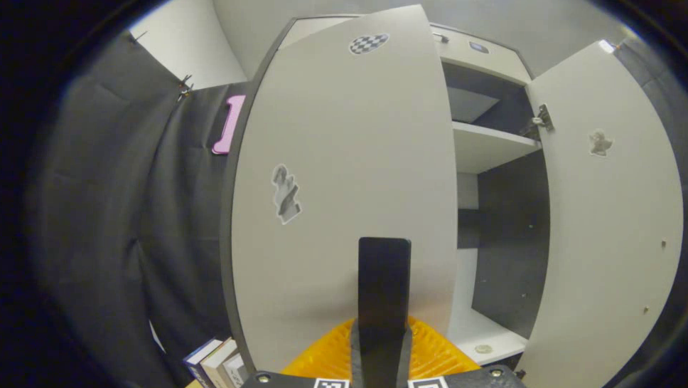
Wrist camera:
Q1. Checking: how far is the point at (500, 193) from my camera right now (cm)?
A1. about 45.1 cm

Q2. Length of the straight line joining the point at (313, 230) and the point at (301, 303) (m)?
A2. about 0.092 m

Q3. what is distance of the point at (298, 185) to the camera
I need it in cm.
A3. about 23.7 cm

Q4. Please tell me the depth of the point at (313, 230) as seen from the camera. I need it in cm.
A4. about 22.7 cm

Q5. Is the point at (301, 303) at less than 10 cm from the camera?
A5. no

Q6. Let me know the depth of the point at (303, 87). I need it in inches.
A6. about 10.1 in

